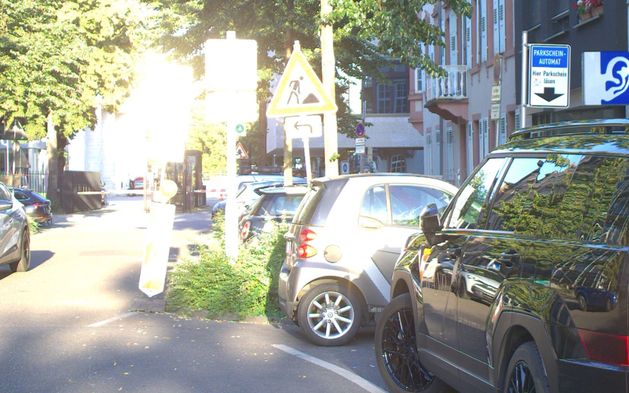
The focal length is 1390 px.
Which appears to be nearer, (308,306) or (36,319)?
(308,306)

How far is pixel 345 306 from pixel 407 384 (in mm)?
3197

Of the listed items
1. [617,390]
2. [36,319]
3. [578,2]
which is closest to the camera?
[617,390]

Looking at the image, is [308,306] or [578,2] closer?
[308,306]

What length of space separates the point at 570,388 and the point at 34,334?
857cm

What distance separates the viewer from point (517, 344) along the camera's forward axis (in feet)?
22.0

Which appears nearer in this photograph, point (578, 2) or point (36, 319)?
point (36, 319)

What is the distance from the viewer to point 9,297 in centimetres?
1839

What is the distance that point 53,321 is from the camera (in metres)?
15.2

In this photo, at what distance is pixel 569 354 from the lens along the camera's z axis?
5.85 meters

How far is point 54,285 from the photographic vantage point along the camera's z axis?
21.0m

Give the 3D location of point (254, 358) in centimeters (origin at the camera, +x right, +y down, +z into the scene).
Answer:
(-50, 136, 1173)

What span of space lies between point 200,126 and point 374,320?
5.17 meters

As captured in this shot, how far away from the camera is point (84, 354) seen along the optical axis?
12.0m

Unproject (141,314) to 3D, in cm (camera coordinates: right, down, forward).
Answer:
(-201, 137, 1620)

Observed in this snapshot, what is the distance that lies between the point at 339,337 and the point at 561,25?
17033mm

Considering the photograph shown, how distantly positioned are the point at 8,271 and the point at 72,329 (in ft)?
22.6

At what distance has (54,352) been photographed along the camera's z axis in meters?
12.1

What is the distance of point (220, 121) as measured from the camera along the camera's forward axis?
53.0 feet

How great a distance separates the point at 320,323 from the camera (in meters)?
12.2

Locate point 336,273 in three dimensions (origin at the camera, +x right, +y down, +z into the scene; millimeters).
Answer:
(194, 683, 12364)

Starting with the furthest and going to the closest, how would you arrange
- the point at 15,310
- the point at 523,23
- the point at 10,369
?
1. the point at 523,23
2. the point at 15,310
3. the point at 10,369

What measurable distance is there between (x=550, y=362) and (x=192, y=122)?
10846 mm
